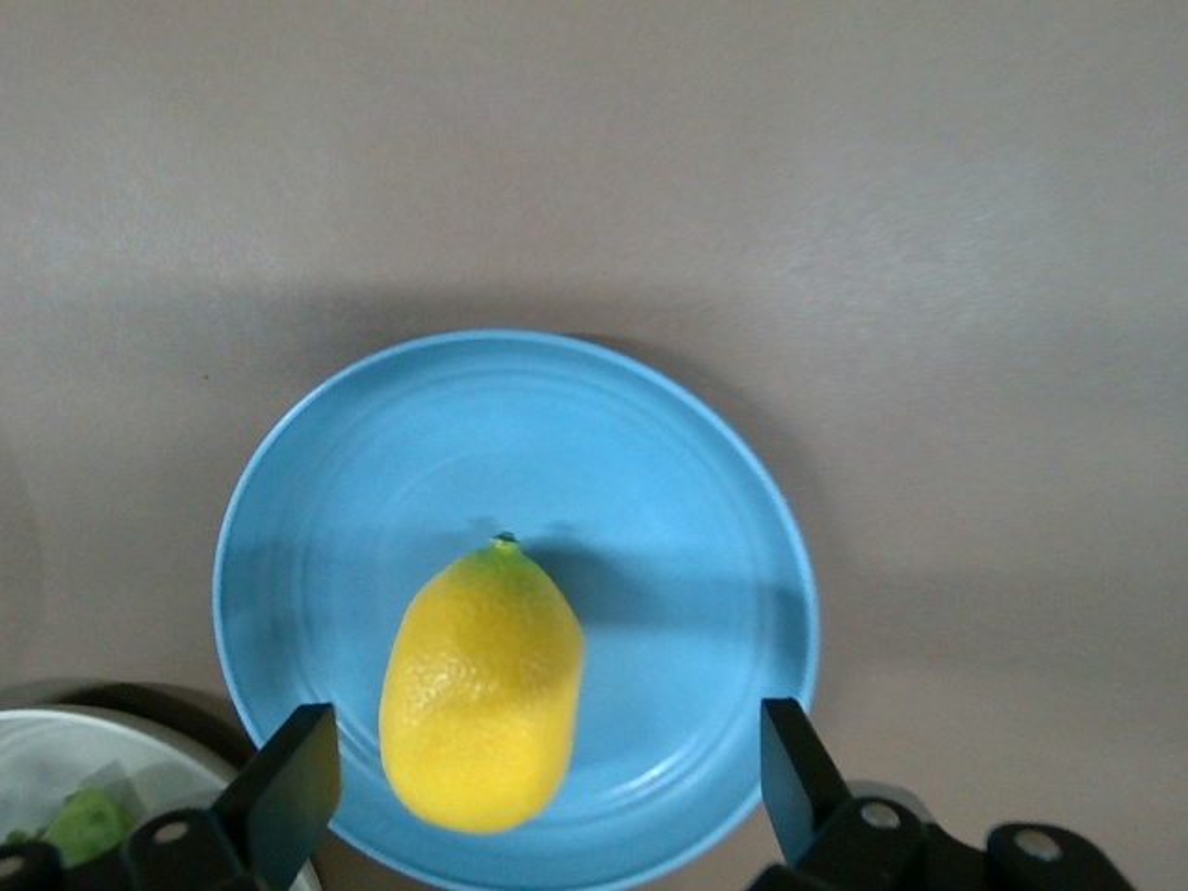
**Determine the physical width of the lemon near (485, 667). Answer in centimetres.**
5.7 cm

**In terms of depth, which comes first from the camera: the blue plate near (448, 440) or the lemon near (485, 667)?**
the lemon

**Looking at this picture, how long is the lemon near (485, 667)? Answer in centimetres.**
8.8 cm

